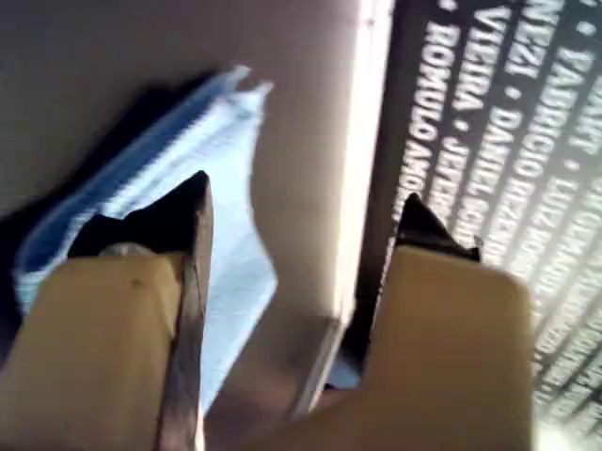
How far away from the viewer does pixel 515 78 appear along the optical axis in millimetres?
522

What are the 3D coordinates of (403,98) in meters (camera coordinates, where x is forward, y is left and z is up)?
(0.587, -0.144, 0.161)

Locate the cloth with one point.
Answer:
(203, 150)

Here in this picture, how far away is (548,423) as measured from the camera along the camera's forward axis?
97.2cm

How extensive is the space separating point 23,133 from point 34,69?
0.063 feet

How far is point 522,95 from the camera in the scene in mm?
532

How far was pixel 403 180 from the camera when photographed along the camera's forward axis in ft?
2.224

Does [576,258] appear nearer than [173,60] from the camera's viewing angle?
No

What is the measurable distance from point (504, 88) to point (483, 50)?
0.169ft

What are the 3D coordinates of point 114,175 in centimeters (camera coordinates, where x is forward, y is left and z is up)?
(16.5, 5.6, 1.9)

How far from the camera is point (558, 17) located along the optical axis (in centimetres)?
46.6

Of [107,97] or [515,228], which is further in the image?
[515,228]

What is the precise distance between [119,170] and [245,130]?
66mm

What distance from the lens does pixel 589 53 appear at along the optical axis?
0.479 m

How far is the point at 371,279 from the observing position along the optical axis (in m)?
0.859

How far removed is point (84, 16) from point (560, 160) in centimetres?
56.8

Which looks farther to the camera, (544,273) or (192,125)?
(544,273)

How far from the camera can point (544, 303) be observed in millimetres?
741
